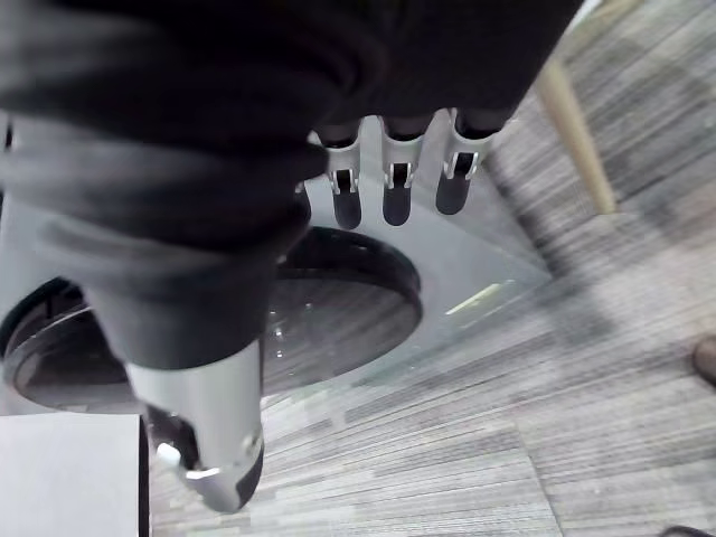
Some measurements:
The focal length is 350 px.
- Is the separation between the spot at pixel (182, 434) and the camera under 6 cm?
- No.
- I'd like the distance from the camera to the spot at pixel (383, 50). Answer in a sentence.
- I'd estimate 6.1 cm.
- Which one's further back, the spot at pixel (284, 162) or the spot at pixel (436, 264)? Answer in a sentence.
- The spot at pixel (436, 264) sits farther back.
